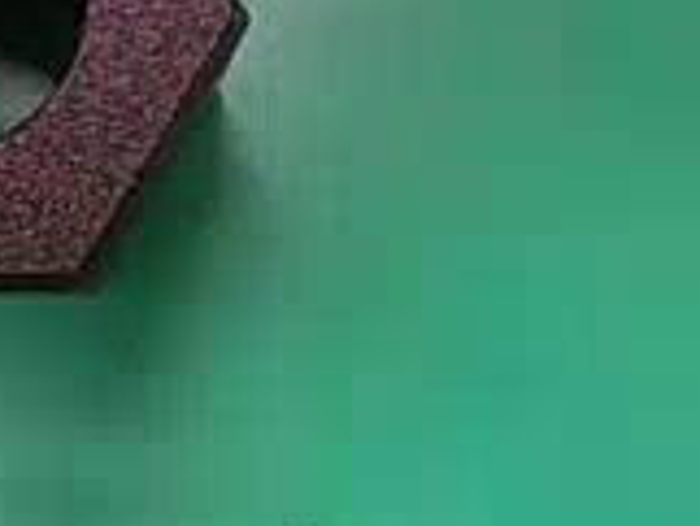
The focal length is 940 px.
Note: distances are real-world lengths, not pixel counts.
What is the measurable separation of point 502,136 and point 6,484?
129mm

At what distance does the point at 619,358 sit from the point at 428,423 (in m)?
0.05

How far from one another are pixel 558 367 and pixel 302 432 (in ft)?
0.20

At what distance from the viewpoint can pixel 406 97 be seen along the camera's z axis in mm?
213

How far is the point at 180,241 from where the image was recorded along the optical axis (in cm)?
20.3

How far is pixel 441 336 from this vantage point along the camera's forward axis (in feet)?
0.69

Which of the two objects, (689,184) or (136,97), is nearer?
(136,97)

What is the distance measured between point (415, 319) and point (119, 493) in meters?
0.07

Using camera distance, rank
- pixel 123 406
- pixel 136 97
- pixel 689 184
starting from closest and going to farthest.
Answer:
pixel 136 97
pixel 123 406
pixel 689 184

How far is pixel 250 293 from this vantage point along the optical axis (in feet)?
0.67

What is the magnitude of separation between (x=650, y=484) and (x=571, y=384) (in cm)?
3.2

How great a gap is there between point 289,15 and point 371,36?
0.062ft

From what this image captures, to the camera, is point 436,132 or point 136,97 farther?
point 436,132

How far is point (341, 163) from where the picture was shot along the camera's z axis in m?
0.21

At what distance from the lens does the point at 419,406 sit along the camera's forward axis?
209mm

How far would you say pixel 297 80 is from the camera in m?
0.21

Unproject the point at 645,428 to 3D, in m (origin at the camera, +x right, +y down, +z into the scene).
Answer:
(0.072, 0.040, 0.220)

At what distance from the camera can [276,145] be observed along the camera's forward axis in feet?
0.68

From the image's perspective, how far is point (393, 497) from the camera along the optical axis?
20.7cm

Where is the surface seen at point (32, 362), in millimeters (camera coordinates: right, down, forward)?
(-64, 20, 197)

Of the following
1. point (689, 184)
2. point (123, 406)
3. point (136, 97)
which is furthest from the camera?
point (689, 184)

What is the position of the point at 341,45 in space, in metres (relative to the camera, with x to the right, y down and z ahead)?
(-0.001, -0.048, 0.211)
